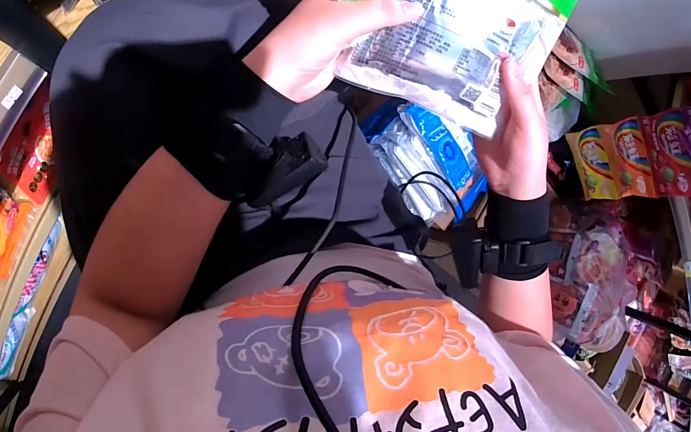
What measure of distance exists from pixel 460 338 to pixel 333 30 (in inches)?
7.98

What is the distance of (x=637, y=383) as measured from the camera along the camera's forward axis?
5.203ft

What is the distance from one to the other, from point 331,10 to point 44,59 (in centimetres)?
26.1

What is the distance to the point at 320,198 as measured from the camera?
404mm

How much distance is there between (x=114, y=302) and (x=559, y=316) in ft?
3.11

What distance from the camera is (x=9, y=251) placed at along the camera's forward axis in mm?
403

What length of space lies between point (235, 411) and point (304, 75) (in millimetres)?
205

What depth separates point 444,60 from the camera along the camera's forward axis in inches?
9.41

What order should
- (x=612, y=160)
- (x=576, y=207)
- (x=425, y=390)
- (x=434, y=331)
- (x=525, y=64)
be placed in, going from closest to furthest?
(x=425, y=390)
(x=434, y=331)
(x=525, y=64)
(x=612, y=160)
(x=576, y=207)

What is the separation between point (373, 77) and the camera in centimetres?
25.9

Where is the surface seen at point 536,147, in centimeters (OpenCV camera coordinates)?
(15.4, -5.8, 26.5)

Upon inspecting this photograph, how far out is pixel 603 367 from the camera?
1275 millimetres

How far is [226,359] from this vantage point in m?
0.19

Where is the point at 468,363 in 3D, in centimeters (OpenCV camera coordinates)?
(7.2, 8.3, 19.0)

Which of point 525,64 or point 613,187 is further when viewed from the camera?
point 613,187

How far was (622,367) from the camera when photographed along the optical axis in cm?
136.7

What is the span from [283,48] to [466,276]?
255 mm

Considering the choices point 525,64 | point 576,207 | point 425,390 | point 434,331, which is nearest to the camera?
point 425,390

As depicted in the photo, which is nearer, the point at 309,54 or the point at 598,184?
the point at 309,54

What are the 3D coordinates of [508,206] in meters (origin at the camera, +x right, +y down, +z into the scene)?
(0.151, -0.011, 0.317)

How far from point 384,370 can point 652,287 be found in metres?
1.55

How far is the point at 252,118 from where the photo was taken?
0.24 metres

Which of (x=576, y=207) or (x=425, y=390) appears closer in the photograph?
(x=425, y=390)
